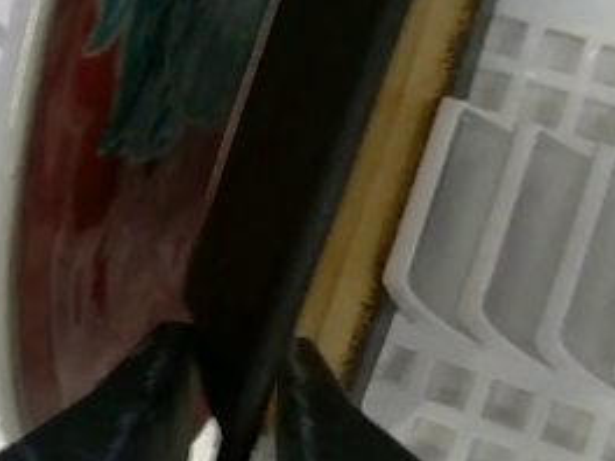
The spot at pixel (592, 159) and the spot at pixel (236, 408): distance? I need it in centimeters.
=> 21.4
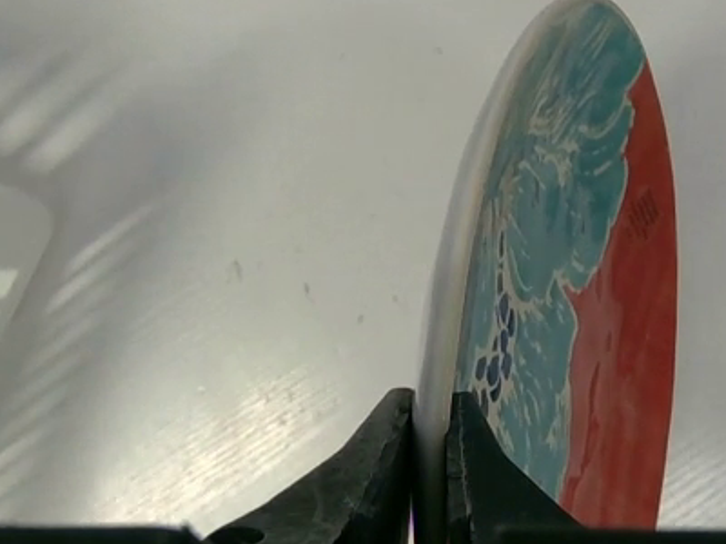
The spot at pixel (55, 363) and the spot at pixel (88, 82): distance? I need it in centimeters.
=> 14.1
